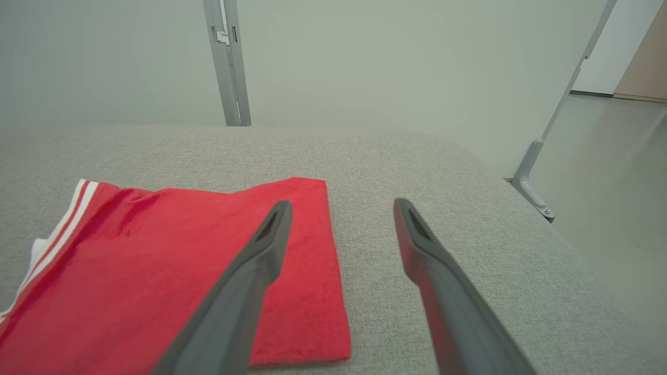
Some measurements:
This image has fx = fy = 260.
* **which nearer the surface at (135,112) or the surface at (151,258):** the surface at (151,258)
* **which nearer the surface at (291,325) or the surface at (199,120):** the surface at (291,325)
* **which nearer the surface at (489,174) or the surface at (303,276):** the surface at (303,276)
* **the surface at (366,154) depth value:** 38.8 cm
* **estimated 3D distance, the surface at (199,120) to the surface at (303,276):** 68.5 cm
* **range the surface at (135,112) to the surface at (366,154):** 68.3 cm
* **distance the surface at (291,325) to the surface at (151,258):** 12.5 cm
